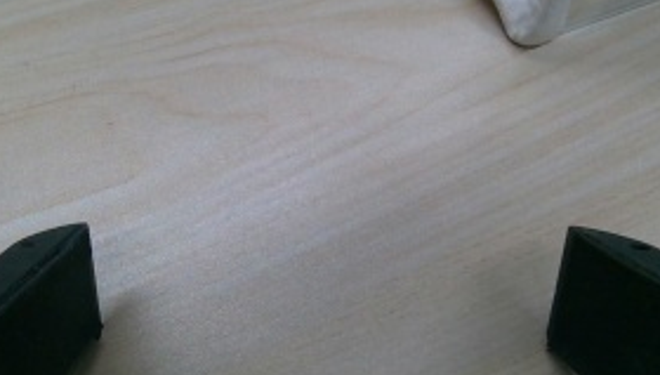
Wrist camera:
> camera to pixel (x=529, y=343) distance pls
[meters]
The range from the camera to pixel (x=529, y=343) is 0.103 m.
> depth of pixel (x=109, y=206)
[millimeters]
The estimated depth of pixel (x=109, y=206) from the camera is 110 mm.
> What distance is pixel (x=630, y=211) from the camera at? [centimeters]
In this image, the depth of pixel (x=630, y=211) is roughly 12.0 cm.
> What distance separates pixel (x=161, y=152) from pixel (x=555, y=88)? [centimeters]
Straight-line distance, pixel (x=161, y=152) to pixel (x=555, y=88): 9.9 cm.
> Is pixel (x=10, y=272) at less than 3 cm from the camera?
no
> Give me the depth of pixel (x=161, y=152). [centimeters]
Seen from the camera, pixel (x=161, y=152) lies at a depth of 11.8 cm.
